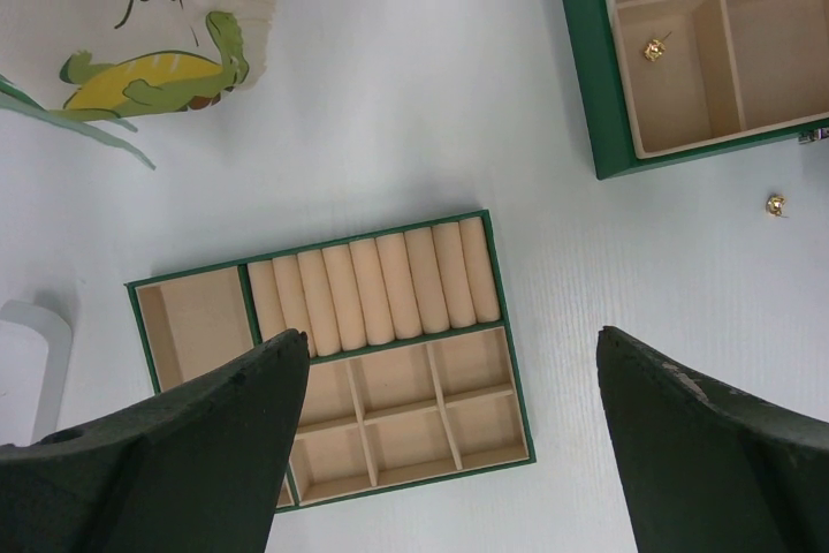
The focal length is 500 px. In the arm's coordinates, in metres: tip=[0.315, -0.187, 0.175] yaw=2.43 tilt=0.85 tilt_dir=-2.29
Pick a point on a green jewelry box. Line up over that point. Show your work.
Green jewelry box: at (586, 92)
Going straight down, the gripper lands at: (451, 301)
Gap right in the picture ≈ 0.081 m
Gap up in the picture ≈ 0.122 m
Picture right, in the arm's axes = (cos(yaw), sin(yaw)) = (cos(2.43), sin(2.43)) = (-0.757, 0.653)
Picture up, in the arm's axes = (-sin(yaw), cos(yaw)) = (-0.653, -0.757)
Move = gap right * picture right + gap up * picture up = 0.081 * (-0.757, 0.653) + 0.122 * (-0.653, -0.757) = (-0.141, -0.039) m
Target = tip + move = (0.315, -0.187) + (-0.141, -0.039) = (0.174, -0.226) m
Length of the move = sqrt((-0.141)^2 + (-0.039)^2) = 0.146 m
Lined up before moving (within 0.02 m)? 0.146 >= 0.02, so no
